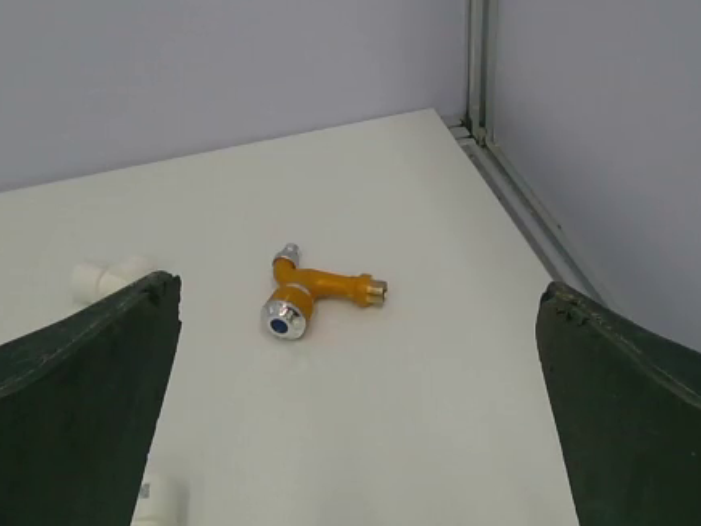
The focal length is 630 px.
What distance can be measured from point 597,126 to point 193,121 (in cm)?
44.8

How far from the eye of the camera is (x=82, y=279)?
0.553m

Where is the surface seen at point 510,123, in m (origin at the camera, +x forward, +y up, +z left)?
(0.714, 0.162, -0.185)

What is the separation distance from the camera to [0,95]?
664 millimetres

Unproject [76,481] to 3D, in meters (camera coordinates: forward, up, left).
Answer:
(0.103, -0.034, 0.043)

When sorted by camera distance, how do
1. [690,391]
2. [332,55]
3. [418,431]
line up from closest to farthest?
[690,391] < [418,431] < [332,55]

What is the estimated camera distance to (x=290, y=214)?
64.3cm

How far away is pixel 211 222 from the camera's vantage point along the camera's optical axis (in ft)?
2.119

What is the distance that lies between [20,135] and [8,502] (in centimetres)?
71.6

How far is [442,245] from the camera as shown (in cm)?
58.7

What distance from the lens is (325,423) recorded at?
459mm

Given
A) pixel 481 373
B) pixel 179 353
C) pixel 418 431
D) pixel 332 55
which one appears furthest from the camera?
pixel 332 55

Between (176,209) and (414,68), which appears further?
(414,68)

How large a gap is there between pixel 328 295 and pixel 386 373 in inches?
3.86

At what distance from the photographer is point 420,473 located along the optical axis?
424mm

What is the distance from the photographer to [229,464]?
44.3 cm

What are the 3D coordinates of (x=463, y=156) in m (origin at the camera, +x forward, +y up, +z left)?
(0.690, 0.118, -0.126)

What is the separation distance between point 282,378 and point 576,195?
32.6 cm

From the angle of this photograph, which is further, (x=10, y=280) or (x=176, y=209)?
(x=176, y=209)

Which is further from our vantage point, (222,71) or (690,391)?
(222,71)

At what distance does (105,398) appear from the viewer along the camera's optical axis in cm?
11.2

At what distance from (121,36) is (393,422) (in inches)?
19.05

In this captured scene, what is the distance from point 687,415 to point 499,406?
0.390m
